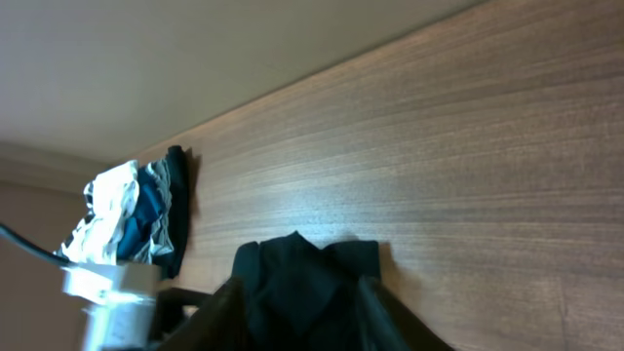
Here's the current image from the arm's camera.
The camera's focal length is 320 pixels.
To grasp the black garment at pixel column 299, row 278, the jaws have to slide left.
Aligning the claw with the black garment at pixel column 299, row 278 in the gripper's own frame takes 1.1 centimetres left and 16.8 centimetres down.
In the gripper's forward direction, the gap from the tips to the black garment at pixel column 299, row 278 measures 18.7 centimetres.
